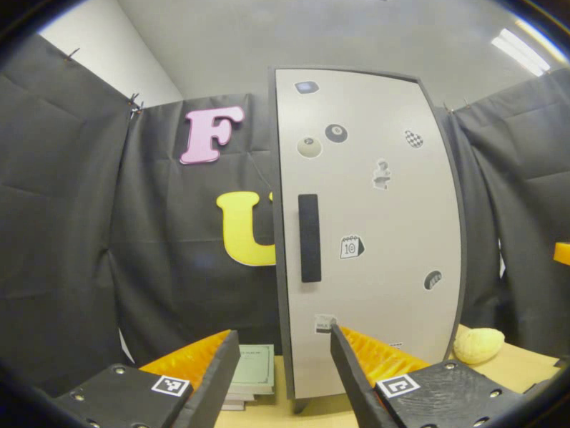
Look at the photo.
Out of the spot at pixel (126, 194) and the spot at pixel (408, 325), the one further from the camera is the spot at pixel (126, 194).
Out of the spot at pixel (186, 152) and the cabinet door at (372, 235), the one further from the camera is the spot at pixel (186, 152).
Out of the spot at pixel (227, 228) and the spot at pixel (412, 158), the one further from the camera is the spot at pixel (227, 228).
